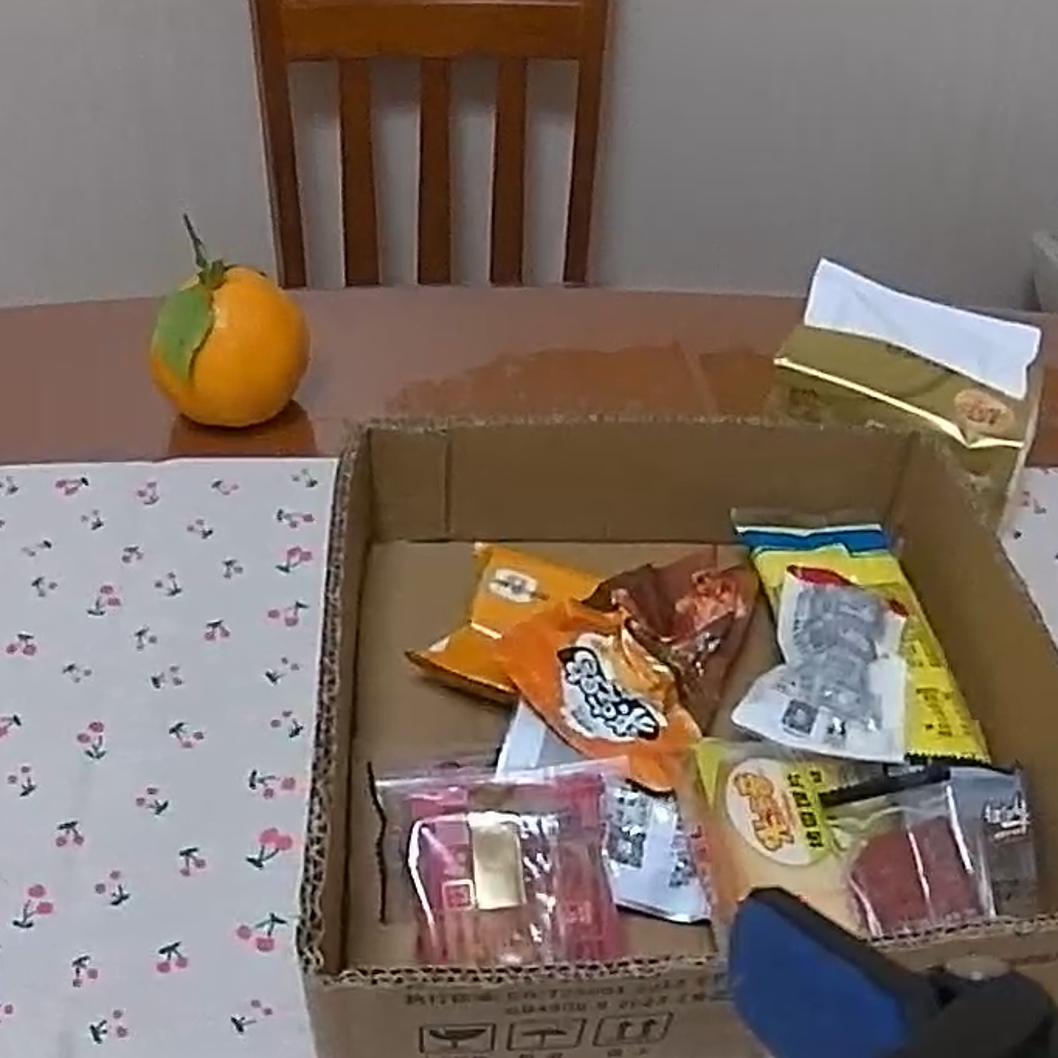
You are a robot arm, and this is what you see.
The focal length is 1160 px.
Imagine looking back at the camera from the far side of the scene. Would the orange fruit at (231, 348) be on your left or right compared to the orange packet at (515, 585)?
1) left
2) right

2)

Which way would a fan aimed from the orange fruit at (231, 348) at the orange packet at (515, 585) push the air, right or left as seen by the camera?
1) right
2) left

1)

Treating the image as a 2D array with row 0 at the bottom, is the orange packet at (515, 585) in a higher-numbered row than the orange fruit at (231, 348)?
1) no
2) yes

1)

